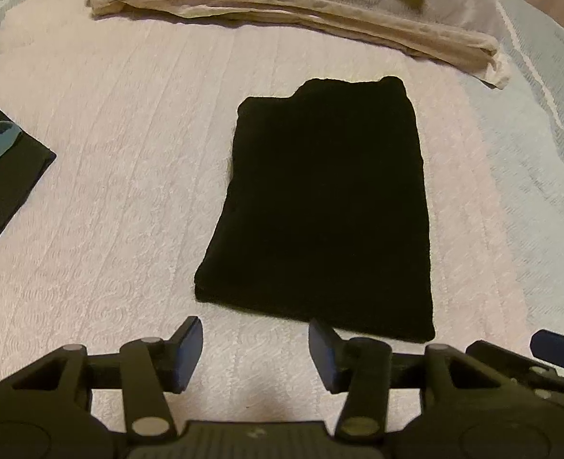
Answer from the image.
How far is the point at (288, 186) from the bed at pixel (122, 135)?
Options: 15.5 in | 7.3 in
7.3 in
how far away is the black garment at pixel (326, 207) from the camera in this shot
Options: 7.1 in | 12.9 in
12.9 in
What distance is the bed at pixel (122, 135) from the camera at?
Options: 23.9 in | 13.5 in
13.5 in
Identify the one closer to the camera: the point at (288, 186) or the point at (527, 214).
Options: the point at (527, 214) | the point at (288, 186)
the point at (288, 186)
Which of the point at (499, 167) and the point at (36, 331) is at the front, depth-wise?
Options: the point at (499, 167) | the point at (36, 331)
the point at (36, 331)
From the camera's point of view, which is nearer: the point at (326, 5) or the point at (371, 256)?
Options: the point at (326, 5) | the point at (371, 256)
the point at (371, 256)
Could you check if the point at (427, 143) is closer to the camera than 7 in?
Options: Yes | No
No
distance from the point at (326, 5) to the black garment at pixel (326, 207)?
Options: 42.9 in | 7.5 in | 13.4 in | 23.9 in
13.4 in
